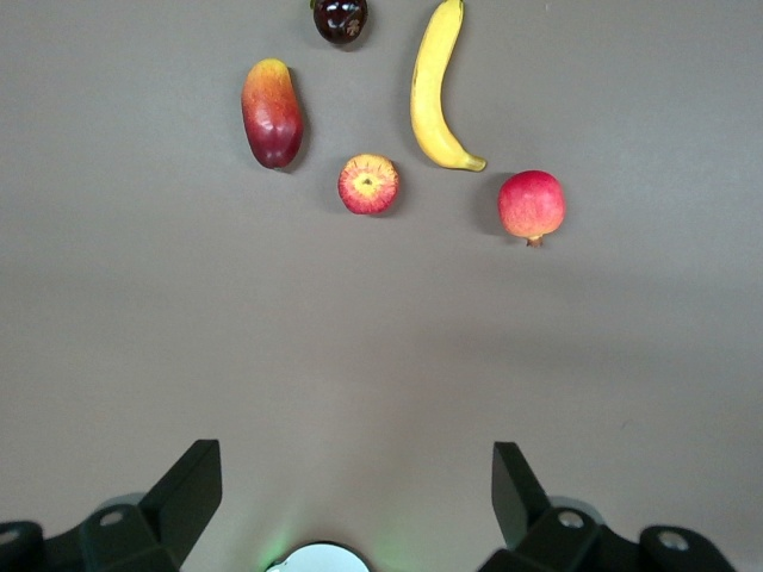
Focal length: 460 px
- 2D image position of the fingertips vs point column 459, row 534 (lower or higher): higher
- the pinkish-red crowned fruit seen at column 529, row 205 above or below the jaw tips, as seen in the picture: above
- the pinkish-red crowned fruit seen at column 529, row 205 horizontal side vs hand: right
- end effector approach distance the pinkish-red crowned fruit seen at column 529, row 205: 0.36 metres
